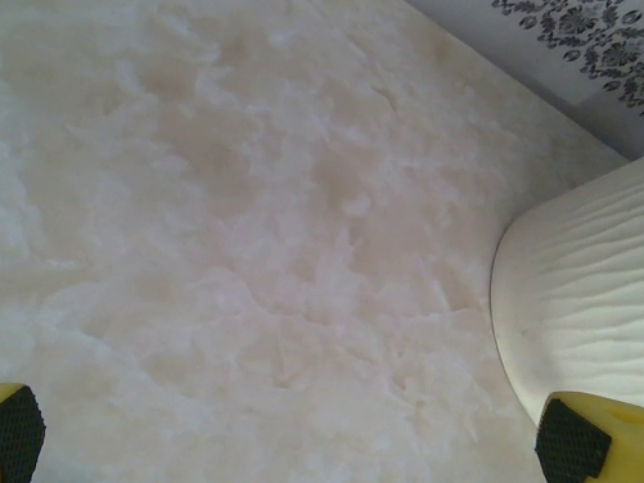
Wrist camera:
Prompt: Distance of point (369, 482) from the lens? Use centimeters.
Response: 30.8 centimeters

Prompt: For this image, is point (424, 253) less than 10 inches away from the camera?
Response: nope

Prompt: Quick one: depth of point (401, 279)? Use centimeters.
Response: 36.4 centimeters

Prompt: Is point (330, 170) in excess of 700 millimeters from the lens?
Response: nope

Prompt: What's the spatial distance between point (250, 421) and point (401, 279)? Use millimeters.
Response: 147 millimeters

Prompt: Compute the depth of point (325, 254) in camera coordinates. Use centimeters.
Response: 33.7 centimeters

